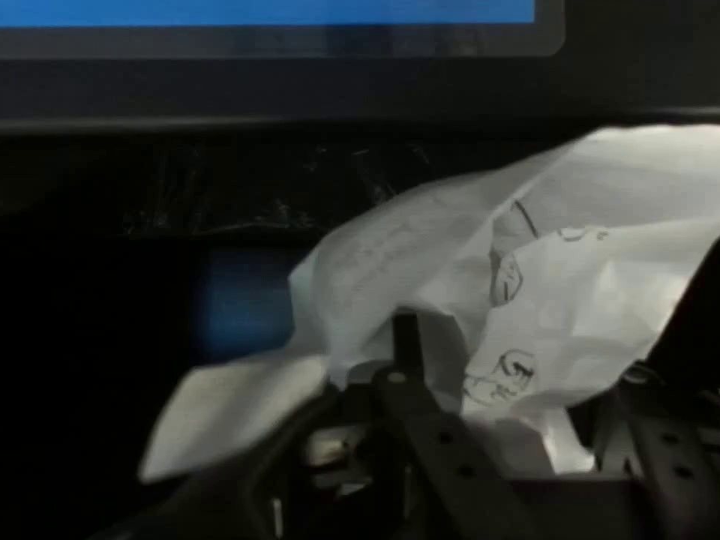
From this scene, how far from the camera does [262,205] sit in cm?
51.1

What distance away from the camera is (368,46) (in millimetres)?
123

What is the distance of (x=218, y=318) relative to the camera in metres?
0.67

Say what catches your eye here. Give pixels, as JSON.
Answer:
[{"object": "tissue", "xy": [591, 299]}]

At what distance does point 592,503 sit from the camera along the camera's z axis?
3.29 inches

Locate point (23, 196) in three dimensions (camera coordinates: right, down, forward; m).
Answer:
(-0.229, -0.050, 0.385)

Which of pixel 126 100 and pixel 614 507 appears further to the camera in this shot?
pixel 126 100

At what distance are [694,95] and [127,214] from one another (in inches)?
19.06

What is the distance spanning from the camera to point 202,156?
503 millimetres

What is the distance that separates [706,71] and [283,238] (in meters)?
0.45

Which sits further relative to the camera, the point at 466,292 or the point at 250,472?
the point at 466,292

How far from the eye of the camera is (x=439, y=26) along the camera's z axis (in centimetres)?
12.2

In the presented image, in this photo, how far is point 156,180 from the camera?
0.51m

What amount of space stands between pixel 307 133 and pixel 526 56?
52mm

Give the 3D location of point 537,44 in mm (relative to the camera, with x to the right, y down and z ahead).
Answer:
(40, -50, 121)

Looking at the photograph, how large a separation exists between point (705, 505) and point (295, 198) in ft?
1.50

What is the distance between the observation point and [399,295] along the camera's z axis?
14.2 cm

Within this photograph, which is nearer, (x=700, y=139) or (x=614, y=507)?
(x=614, y=507)
